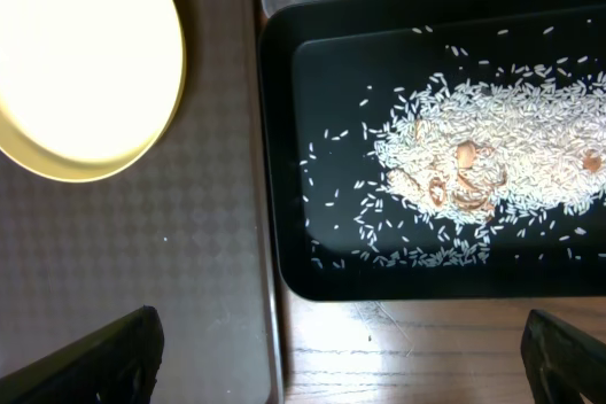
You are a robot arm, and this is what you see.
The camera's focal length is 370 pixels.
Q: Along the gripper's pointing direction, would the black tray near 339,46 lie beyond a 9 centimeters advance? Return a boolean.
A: true
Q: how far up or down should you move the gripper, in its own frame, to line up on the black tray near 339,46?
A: 6.4 centimeters up
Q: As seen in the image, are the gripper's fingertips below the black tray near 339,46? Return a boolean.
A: true
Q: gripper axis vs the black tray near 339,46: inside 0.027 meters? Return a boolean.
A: false
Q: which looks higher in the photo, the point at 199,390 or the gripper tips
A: the gripper tips
